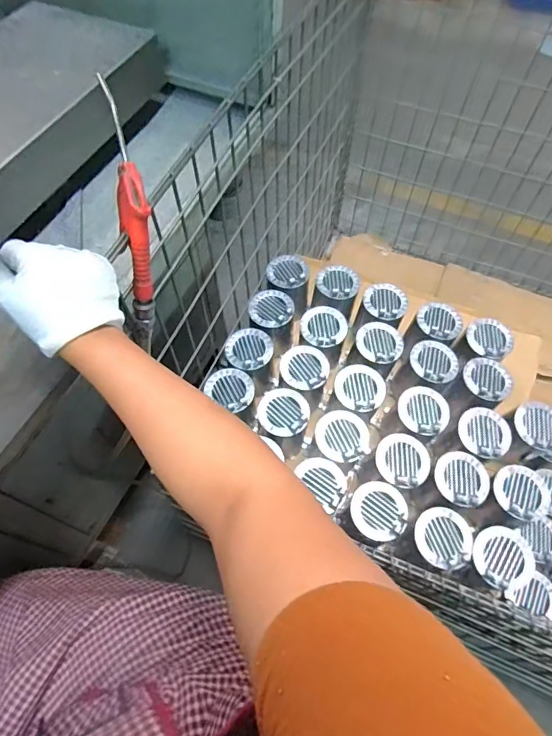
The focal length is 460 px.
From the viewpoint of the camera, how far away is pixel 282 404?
2.586 feet

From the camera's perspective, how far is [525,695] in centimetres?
97.5

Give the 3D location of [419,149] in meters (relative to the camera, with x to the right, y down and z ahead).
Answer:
(0.365, -0.557, 1.171)

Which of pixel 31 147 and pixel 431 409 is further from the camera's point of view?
pixel 431 409

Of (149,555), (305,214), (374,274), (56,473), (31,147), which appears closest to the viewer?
(31,147)

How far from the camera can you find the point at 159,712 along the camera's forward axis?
1.171ft

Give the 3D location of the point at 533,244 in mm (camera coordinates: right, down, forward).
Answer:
(716, -343, 1279)

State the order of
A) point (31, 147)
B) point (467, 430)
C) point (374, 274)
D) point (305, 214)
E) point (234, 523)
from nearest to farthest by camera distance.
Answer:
point (234, 523), point (31, 147), point (467, 430), point (305, 214), point (374, 274)

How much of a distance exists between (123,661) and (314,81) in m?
0.91

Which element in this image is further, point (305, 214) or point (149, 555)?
point (149, 555)

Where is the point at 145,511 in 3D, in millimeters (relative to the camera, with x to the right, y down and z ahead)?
(-343, 376, 1208)

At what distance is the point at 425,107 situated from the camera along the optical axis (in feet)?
3.55

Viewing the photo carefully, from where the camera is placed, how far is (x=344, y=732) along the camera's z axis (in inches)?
6.08

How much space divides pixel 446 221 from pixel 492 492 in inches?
34.35

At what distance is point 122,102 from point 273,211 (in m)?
0.31

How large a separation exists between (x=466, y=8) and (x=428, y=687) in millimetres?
1165

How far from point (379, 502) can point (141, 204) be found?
1.769 feet

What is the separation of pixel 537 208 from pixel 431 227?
0.28 meters

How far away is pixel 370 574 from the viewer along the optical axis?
0.808ft

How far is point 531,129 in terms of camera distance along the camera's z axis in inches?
40.69

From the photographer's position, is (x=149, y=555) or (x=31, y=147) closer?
(x=31, y=147)

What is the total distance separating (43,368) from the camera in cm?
49.0

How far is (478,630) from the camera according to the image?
0.85 meters
